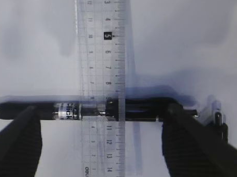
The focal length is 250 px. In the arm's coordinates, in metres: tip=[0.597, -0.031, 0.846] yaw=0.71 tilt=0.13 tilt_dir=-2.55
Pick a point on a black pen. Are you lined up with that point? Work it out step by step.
Black pen: at (86, 110)
Spot straight below the gripper: (107, 71)
Offset right in the image: about -0.013 m
Offset up in the image: about -0.028 m
Image right, in the arm's axes = (cos(yaw), sin(yaw)) = (cos(0.71), sin(0.71)) = (0.758, 0.652)
Image up, in the arm's axes = (-sin(yaw), cos(yaw)) = (-0.652, 0.758)
Move = offset right * image right + offset up * image up = -0.013 * (0.758, 0.652) + (-0.028) * (-0.652, 0.758) = (0.008, -0.030) m
Target = tip + move = (0.597, -0.031) + (0.008, -0.030) = (0.605, -0.061) m
Length of the move = sqrt(0.008^2 + (-0.030)^2) = 0.031 m
Lined up (within 0.02 m)? 0.031 >= 0.02, so no
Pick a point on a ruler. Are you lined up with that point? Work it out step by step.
Ruler: at (100, 48)
Spot straight below the gripper: (107, 71)
Offset right in the image: about -0.005 m
Offset up in the image: about 0.015 m
Image right, in the arm's axes = (cos(yaw), sin(yaw)) = (cos(0.71), sin(0.71)) = (0.758, 0.652)
Image up, in the arm's axes = (-sin(yaw), cos(yaw)) = (-0.652, 0.758)
Move = offset right * image right + offset up * image up = -0.005 * (0.758, 0.652) + 0.015 * (-0.652, 0.758) = (-0.014, 0.008) m
Target = tip + move = (0.597, -0.031) + (-0.014, 0.008) = (0.583, -0.023) m
Length of the move = sqrt((-0.014)^2 + 0.008^2) = 0.016 m
Lined up (within 0.02 m)? 0.016 < 0.02, so yes
